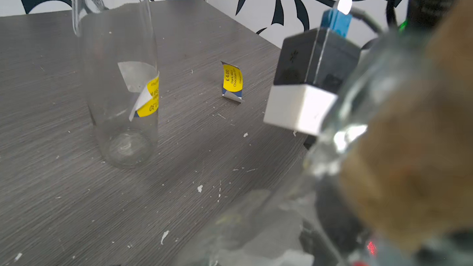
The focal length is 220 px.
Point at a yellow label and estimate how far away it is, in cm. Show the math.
Position in the image: (150, 107)
Opposite edges: (145, 116), (158, 80)
Apparent span = sqrt((158 - 145)^2 + (116 - 80)^2) = 38 px
Real span ≈ 4.0 cm
Depth = focal length * real span / apparent span = 220 * 4.0 / 38 = 23.2 cm
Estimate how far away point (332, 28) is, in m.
0.115
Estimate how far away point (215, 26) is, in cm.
65.7
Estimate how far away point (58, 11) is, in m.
0.519
